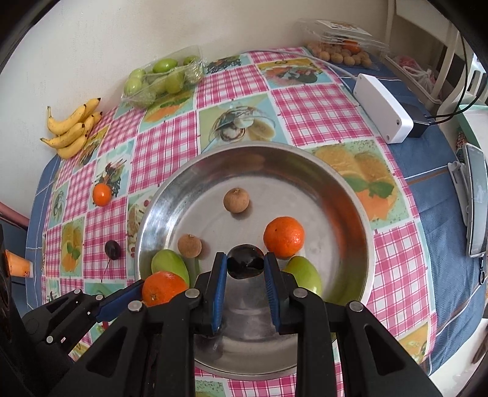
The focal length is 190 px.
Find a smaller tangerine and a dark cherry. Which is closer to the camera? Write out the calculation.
Smaller tangerine: pixel (102, 192), depth ≈ 23.0 cm
Dark cherry: pixel (244, 258), depth ≈ 12.5 cm
Depths: 12.5 < 23.0
Answer: dark cherry
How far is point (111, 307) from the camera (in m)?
0.104
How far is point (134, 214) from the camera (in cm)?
23.1
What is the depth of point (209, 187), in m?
0.212
